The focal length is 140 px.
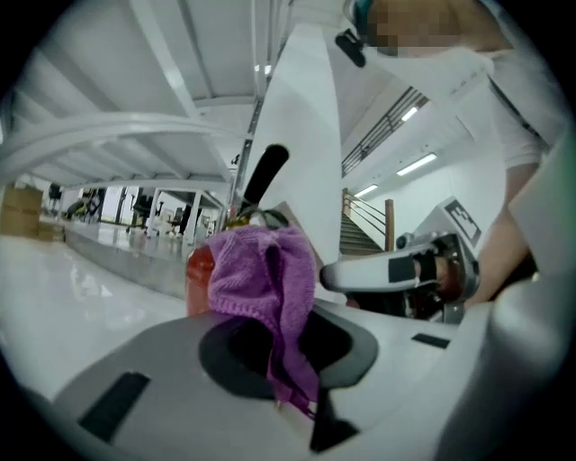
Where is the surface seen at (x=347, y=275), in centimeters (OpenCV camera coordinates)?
(5.0, 3.7, 10.5)

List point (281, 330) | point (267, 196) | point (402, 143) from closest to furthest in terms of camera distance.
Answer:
1. point (281, 330)
2. point (267, 196)
3. point (402, 143)

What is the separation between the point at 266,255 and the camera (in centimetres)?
8.9

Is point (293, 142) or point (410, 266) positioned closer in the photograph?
point (410, 266)

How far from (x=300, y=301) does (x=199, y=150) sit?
0.349 meters

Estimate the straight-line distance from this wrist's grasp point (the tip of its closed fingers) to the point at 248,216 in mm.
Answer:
95

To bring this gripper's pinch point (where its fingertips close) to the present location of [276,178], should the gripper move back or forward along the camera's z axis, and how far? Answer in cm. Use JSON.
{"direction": "forward", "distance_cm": 16.3}

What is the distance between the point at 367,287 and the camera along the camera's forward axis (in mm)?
96

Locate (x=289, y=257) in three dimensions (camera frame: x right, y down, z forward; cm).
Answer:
(0.1, 1.8, 9.0)

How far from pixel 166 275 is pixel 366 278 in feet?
1.915

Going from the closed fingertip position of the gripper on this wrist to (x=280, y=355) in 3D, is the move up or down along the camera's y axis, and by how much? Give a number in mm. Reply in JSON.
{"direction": "down", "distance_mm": 34}

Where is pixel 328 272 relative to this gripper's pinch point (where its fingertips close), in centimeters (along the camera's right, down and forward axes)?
(2.8, -1.6, 0.6)

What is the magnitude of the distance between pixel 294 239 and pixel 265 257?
0.024 meters

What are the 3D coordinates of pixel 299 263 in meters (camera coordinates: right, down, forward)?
(0.008, 0.022, 0.089)

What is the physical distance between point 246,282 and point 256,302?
0.014 metres

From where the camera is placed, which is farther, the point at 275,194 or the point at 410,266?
the point at 275,194

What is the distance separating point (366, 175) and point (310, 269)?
4856mm

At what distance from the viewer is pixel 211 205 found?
228.3cm

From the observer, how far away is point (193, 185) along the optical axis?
0.392 m

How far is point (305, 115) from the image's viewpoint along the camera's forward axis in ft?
0.956

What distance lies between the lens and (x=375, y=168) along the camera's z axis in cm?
341.2

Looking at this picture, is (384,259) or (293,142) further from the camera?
(293,142)

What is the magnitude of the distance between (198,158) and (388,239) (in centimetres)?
339.2

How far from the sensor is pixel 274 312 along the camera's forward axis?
7.8 centimetres

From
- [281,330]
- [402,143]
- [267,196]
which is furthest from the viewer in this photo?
[402,143]

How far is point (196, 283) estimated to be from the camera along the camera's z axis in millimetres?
111

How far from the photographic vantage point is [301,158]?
0.923ft
